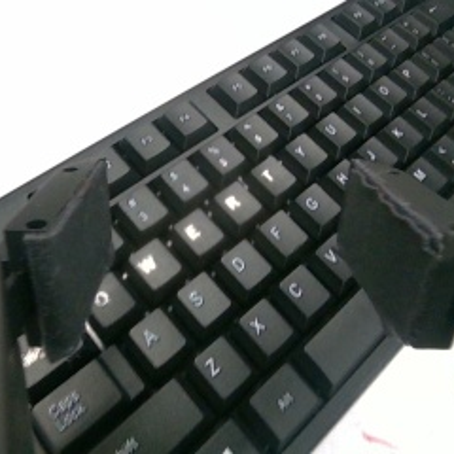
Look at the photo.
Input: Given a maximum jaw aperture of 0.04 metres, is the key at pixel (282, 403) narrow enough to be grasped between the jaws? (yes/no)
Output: Yes
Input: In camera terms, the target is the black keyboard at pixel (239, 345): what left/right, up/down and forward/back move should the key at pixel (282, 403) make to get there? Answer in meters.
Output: Left 0.012 metres; up 0.015 metres; forward 0.008 metres
